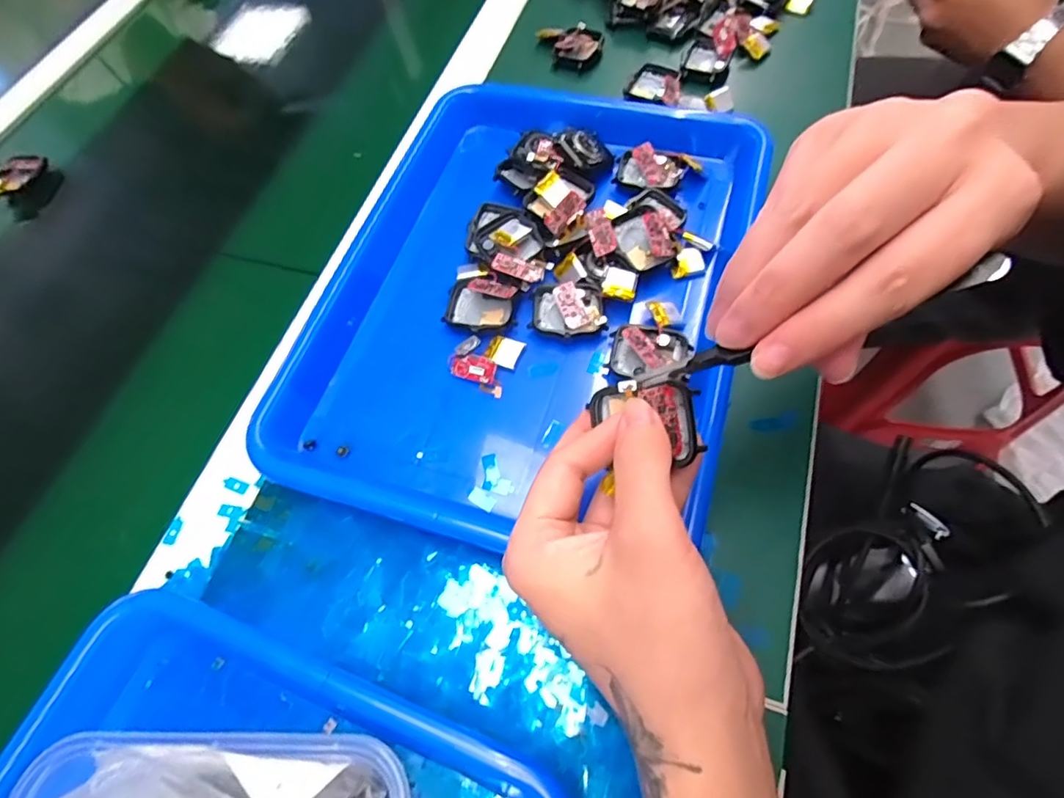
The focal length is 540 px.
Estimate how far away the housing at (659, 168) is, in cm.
38.4
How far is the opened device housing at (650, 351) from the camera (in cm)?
31.9
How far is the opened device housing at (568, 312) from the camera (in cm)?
33.5
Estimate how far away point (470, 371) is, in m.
0.320
